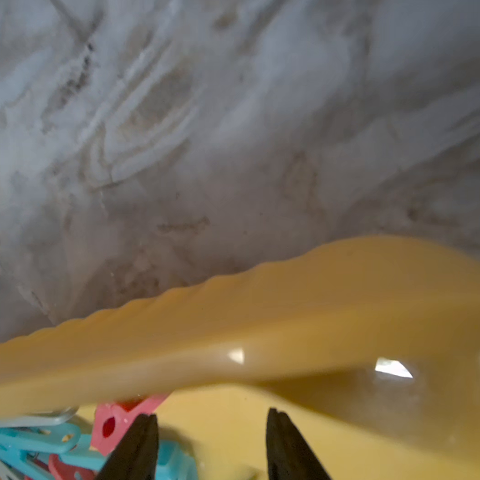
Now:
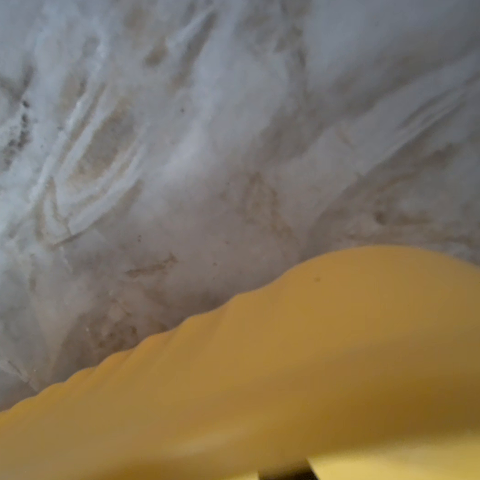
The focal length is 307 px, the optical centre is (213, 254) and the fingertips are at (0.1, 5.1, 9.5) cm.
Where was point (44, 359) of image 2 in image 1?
[66, 295]
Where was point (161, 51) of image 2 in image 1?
[231, 16]
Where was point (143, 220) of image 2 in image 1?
[183, 179]
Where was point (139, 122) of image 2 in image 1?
[197, 83]
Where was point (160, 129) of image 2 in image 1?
[216, 93]
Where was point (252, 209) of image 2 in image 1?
[290, 186]
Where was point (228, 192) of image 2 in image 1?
[271, 165]
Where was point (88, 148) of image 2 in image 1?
[143, 100]
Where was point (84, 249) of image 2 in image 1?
[122, 197]
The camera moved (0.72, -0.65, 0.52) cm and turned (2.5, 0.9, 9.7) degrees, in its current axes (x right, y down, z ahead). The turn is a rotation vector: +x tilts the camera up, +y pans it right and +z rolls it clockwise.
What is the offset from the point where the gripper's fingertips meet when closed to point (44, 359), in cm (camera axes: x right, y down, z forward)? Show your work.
Same point in image 1: (66, 295)
Lens distortion: small
Corrected for the turn = (66, 295) rotated by (-2.5, -0.9, -9.7) degrees = (69, 334)
Parallax in x = 69 - 44 = 25 px
Pixels from centre = 69 - 213 = -144 px
Depth = (focal length × move right - pixels from centre × move ahead) / parallax = (307 × 0.72 - (-144) × 0.52) / 25 = (221.04 - (-74.88)) / 25 = 295.92 / 25 = 11.8 cm
Right of the camera ≈ -6.5 cm
Down from the camera ≈ 3.8 cm
Offset = (right, down, depth) - fingertips = (-6.5, 3.8, 11.8) - (0.1, 5.1, 9.5) = (-6.6, -1.3, 2.3) cm
Between the fingers? no
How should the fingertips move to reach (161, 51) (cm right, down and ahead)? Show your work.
Same point in image 1: (231, 16)
Lens distortion: small, but non-square pixels can throw off triangulation
Depth by eye ≈ 8.0 cm
Right of the camera ≈ -1.3 cm
Down from the camera ≈ -4.9 cm
Offset = (right, down, depth) - fingertips = (-1.3, -4.9, 8.0) - (0.1, 5.1, 9.5) = (-1.4, -10.0, -1.5) cm
Between the fingers? no
